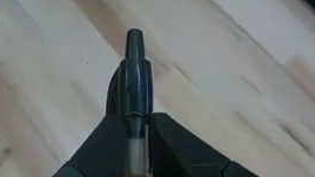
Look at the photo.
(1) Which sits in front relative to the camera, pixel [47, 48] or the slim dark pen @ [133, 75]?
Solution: I'd say the slim dark pen @ [133, 75].
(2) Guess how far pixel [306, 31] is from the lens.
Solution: It's 432 millimetres away.
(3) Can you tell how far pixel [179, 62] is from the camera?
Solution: It's 364 millimetres away.
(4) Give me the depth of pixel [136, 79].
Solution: The depth is 113 millimetres.
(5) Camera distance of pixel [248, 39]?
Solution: I'd say 403 millimetres.
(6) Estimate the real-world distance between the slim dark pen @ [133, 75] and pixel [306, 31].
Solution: 363 millimetres
